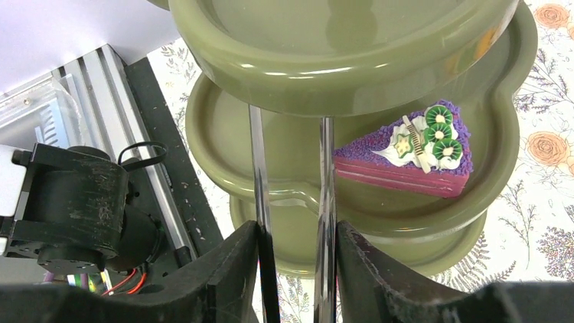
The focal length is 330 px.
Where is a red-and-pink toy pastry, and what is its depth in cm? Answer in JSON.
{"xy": [410, 157], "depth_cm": 16.7}
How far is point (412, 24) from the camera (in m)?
0.102
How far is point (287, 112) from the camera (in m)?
0.102
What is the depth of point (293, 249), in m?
0.317
